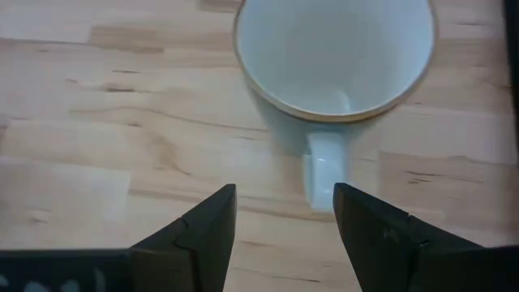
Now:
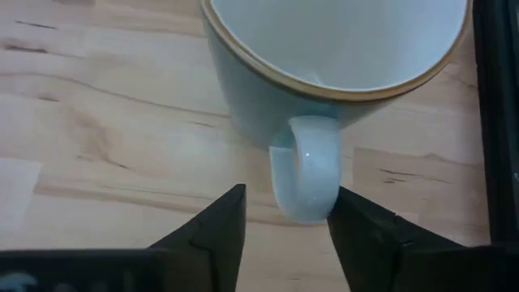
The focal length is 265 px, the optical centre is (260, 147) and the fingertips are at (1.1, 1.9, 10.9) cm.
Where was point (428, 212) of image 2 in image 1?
[457, 211]
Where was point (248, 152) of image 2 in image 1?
[284, 159]
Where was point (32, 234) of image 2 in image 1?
[128, 224]
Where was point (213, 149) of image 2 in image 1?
[258, 158]
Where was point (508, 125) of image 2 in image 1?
out of view
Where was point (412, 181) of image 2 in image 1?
[439, 181]
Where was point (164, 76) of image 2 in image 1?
[219, 102]
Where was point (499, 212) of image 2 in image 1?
out of view
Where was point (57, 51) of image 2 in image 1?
[140, 89]
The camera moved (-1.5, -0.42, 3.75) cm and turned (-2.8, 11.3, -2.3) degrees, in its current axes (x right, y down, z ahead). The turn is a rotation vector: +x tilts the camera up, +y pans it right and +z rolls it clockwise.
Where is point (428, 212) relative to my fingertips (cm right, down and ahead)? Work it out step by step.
In image 1: (457, 211)
Lens distortion: small
Corrected for the turn = (457, 211) rotated by (2.8, -11.3, 2.3) degrees = (382, 197)
Parallax in x = 382 - 428 = -46 px
Pixels from centre = 382 - 260 = 122 px
Depth = (focal length * move right - pixels from centre * move ahead) / parallax = (265 * (-1.5) - 122 * 3.75) / (-46) = (-397.5 - 457.5) / (-46) = -855 / (-46) = 18.6 cm
Right of the camera ~ 12.0 cm
Down from the camera ~ 4.7 cm
Offset = (right, down, depth) - fingertips = (12.0, 4.7, 18.6) - (1.1, 1.9, 10.9) = (10.9, 2.8, 7.7) cm
Between the fingers? no
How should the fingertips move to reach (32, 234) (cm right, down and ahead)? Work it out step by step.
In image 1: (128, 224)
Lens distortion: small
Corrected for the turn = (128, 224) rotated by (2.8, -11.3, 2.3) degrees = (54, 212)
Parallax in x = 54 - 32 = 22 px
Pixels from centre = 54 - 260 = -206 px
Depth = (focal length * move right - pixels from centre * move ahead) / parallax = (265 * (-1.5) - (-206) * 3.75) / 22 = (-397.5 - (-772.5)) / 22 = 375 / 22 = 17.0 cm
Right of the camera ~ -14.8 cm
Down from the camera ~ 5.7 cm
Offset = (right, down, depth) - fingertips = (-14.8, 5.7, 17.0) - (1.1, 1.9, 10.9) = (-15.9, 3.8, 6.1) cm
Between the fingers? no
